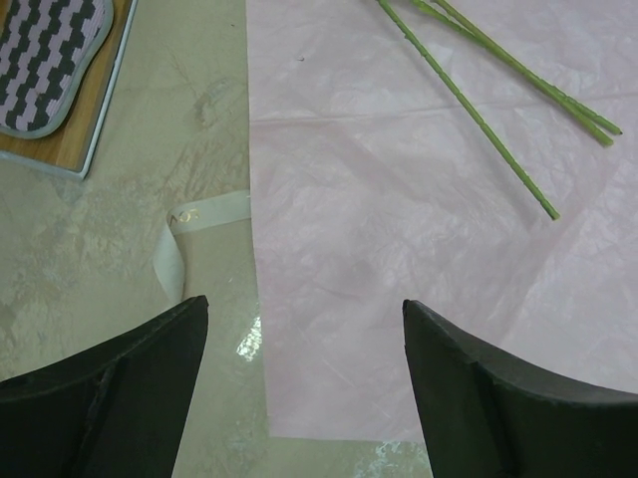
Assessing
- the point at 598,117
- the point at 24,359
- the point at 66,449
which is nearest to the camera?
the point at 66,449

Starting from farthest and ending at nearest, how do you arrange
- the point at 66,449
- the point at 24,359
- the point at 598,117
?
the point at 24,359 > the point at 598,117 > the point at 66,449

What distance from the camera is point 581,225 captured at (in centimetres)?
30.4

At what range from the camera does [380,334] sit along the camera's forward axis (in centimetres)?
31.7

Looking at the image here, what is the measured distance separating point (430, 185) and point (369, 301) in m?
0.107

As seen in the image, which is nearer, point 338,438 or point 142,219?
point 338,438

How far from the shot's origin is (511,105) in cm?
31.2

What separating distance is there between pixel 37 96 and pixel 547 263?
0.438 m

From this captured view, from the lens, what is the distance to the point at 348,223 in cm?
32.2

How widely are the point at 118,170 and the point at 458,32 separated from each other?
1.036ft

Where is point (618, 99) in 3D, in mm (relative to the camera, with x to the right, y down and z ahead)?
(232, -113, 304)

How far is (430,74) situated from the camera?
0.319 metres

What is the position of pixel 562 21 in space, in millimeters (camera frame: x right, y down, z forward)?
(191, -178, 310)

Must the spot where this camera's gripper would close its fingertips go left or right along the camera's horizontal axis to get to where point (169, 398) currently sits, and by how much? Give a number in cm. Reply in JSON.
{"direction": "left", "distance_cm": 3.6}

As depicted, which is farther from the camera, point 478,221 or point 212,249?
point 212,249

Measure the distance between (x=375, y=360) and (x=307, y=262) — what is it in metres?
0.098

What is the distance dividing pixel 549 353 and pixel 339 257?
183 millimetres

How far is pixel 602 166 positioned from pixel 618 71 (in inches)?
3.03

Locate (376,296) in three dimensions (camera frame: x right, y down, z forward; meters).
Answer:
(0.042, 0.044, 0.318)

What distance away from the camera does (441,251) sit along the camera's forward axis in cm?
31.5

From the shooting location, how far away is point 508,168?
0.311 metres

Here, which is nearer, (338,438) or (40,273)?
(338,438)

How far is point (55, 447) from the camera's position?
0.063 meters

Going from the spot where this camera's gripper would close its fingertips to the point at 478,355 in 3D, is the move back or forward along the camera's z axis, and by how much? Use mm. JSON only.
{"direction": "back", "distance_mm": 58}

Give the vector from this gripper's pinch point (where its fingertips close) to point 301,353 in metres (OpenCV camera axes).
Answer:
(-0.012, 0.068, 0.175)

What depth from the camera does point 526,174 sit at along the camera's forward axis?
11.31 inches

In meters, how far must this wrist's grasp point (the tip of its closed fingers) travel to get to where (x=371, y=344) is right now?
0.185
